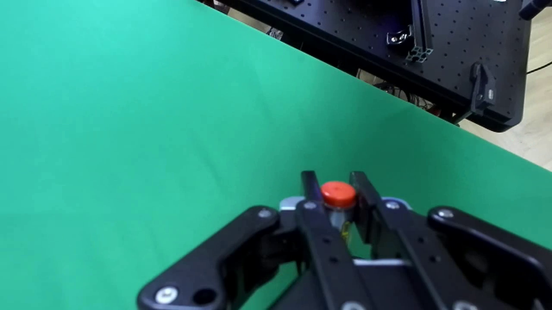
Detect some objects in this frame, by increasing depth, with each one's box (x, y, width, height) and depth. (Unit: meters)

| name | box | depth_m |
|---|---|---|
| black metal bracket | [450, 62, 47, 62] | 0.480 |
| black aluminum profile | [406, 0, 27, 63] | 0.488 |
| black perforated metal board | [225, 0, 305, 131] | 0.560 |

